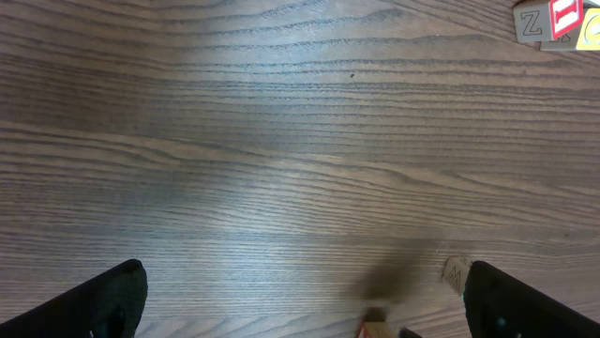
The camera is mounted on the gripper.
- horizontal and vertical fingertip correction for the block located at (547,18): 18.7 centimetres right, 7.5 centimetres up.
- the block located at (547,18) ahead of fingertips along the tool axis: 18.5 centimetres.
